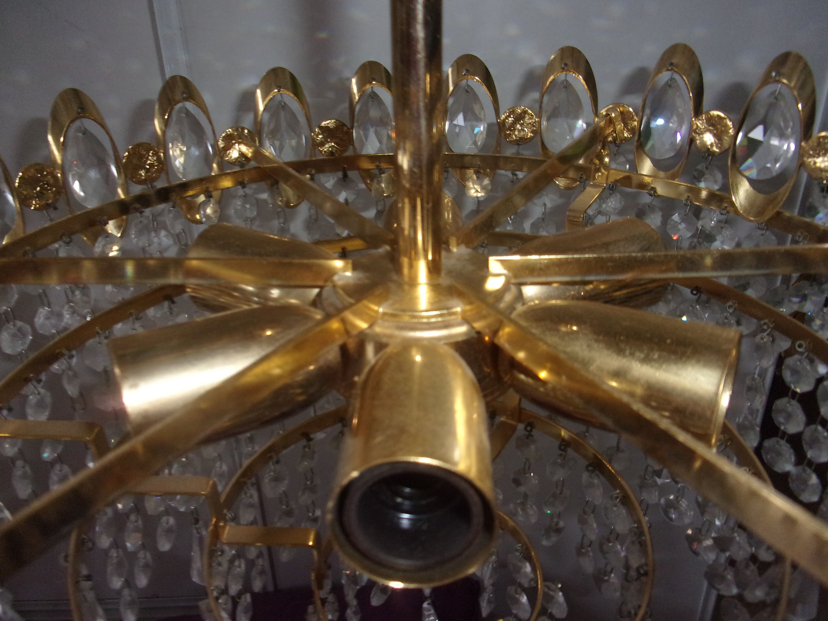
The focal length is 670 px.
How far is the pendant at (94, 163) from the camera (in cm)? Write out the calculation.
Edge pixels: (78, 119), (96, 206)
Real size ≈ 5.4 cm
Apparent size = √((96 - 78)² + (206 - 119)²) = 89 px
Depth = focal length × real size / apparent size = 670 × 5.4 / 89 = 40.7 cm
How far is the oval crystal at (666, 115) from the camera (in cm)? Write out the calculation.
Edge pixels: (674, 72), (659, 169)
Real size ≈ 6.3 cm
Apparent size = √((674 - 659)² + (169 - 72)²) = 98 px
Depth = focal length × real size / apparent size = 670 × 6.3 / 98 = 43.1 cm
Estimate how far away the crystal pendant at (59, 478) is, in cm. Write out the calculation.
Edge pixels: (57, 462), (56, 488)
Real size ≈ 1.3 cm
Apparent size = √((57 - 56)² + (488 - 462)²) = 26 px
Depth = focal length × real size / apparent size = 670 × 1.3 / 26 = 33.5 cm
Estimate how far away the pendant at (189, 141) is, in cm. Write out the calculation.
Edge pixels: (186, 102), (188, 179)
Real size ≈ 5.1 cm
Apparent size = √((188 - 186)² + (179 - 102)²) = 77 px
Depth = focal length × real size / apparent size = 670 × 5.1 / 77 = 44.4 cm
